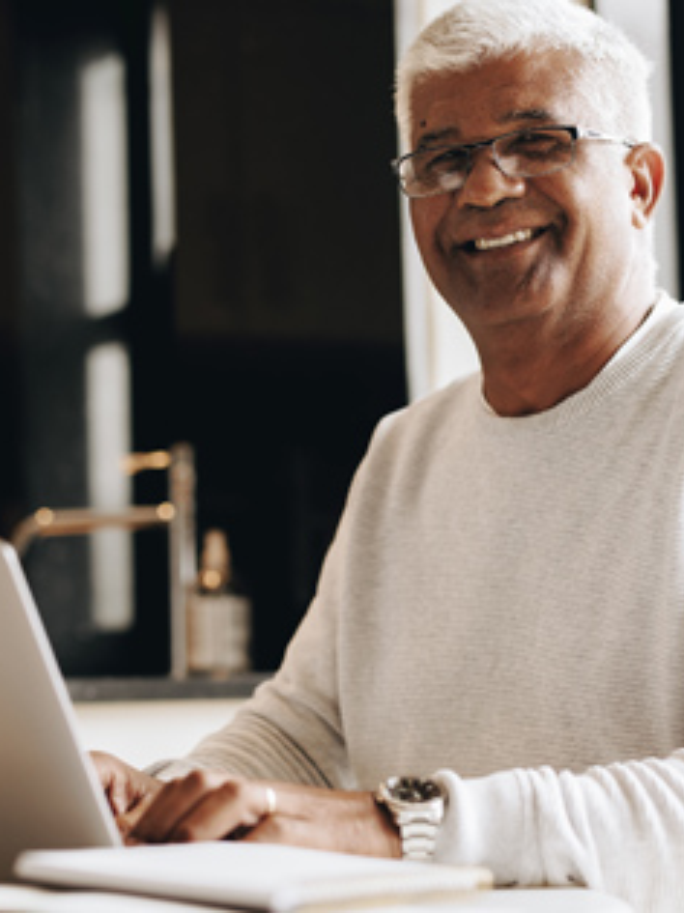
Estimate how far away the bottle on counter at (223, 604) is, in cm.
292.4
